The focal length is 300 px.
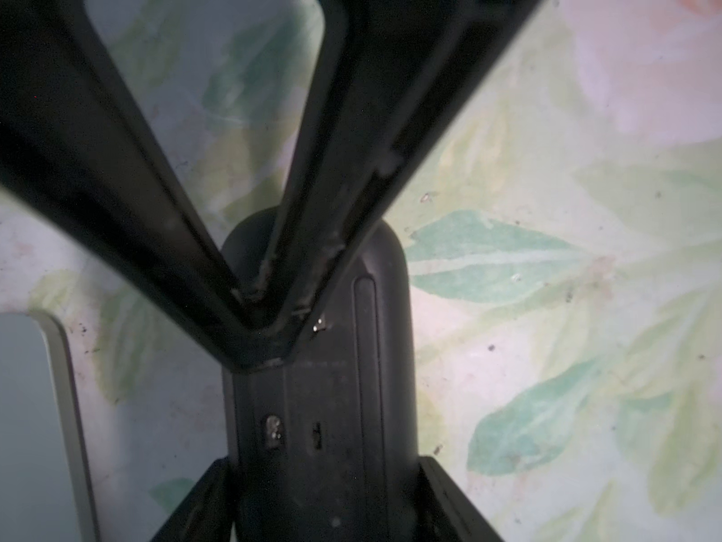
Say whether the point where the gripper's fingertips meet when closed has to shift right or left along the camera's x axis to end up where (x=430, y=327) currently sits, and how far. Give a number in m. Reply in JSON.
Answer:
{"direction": "right", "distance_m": 0.033}

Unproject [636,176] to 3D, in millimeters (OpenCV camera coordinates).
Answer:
(78, -25, 99)

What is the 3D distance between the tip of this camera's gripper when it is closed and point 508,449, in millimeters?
58

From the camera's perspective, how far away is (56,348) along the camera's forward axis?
86 mm

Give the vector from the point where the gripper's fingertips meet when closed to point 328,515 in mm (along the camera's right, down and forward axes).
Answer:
(4, -3, -24)

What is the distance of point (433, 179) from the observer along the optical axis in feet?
0.316

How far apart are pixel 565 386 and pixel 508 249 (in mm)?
43

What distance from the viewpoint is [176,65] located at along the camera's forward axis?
0.302ft

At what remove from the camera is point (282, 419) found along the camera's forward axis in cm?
6.7

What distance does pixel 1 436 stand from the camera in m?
0.084

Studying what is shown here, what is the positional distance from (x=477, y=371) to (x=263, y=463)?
68 millimetres

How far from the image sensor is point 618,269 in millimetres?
99

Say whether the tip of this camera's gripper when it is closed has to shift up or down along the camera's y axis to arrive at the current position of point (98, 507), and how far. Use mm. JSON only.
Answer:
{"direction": "down", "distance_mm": 23}

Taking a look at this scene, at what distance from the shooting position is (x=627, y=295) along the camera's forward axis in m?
0.100

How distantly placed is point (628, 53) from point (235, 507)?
0.510 feet

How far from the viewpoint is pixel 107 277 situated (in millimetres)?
91

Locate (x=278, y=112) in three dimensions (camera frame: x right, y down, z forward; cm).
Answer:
(-2.6, -4.5, 9.4)

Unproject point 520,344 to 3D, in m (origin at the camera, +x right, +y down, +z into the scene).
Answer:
(0.048, 0.022, 0.099)

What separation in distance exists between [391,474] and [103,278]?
0.104 m

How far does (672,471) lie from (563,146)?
98 mm

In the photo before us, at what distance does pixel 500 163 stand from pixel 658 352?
0.231 ft

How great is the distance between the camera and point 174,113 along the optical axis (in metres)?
0.092
